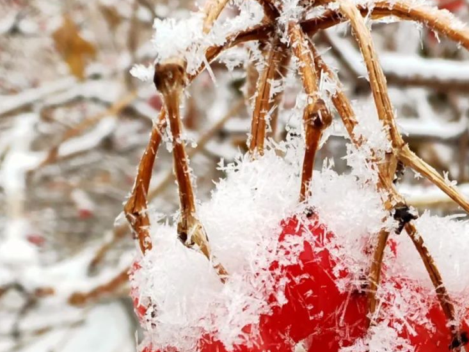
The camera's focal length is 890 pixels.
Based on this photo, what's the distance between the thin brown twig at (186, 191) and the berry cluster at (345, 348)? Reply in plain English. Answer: The direct distance between the thin brown twig at (186, 191) and the berry cluster at (345, 348) works out to 23 millimetres.
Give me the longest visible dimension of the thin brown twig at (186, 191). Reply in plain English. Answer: The longest measurement of the thin brown twig at (186, 191) is around 20 millimetres.
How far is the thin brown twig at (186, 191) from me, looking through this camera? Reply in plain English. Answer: In this image, the depth of the thin brown twig at (186, 191) is roughly 81 millimetres.
